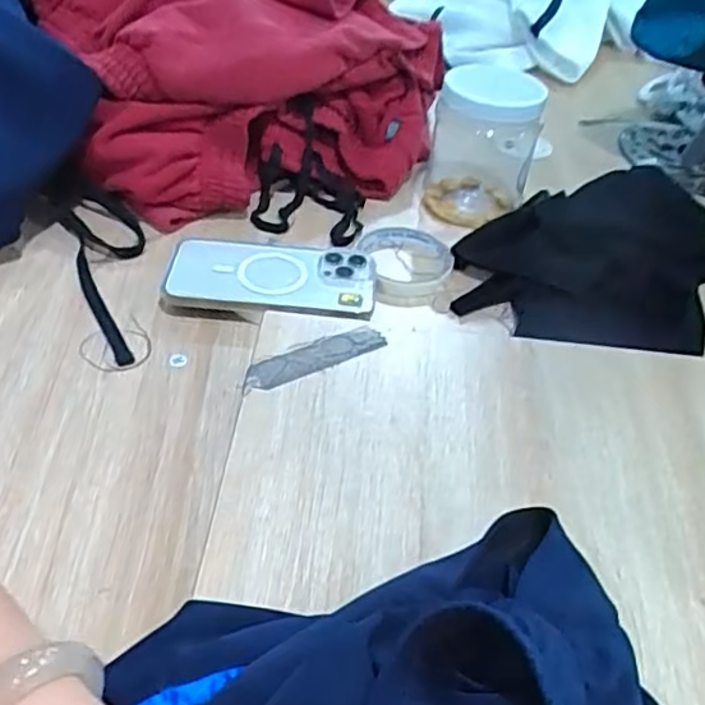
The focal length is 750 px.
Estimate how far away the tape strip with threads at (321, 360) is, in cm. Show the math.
Endpoints: (243, 385), (381, 334)
True size: about 9.8 cm
Size in the image = sqrt((381 - 243)^2 + (385 - 334)^2) = 147 px
Distance from the camera = focal length * true size / size in the image = 750 * 9.8 / 147 = 50.0 cm
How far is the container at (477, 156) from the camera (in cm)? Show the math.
Endpoints: (501, 66), (466, 228)
True size: about 15.4 cm
Size in the image = sqrt((501 - 466)^2 + (228 - 66)^2) = 166 px
Distance from the camera = focal length * true size / size in the image = 750 * 15.4 / 166 = 69.6 cm
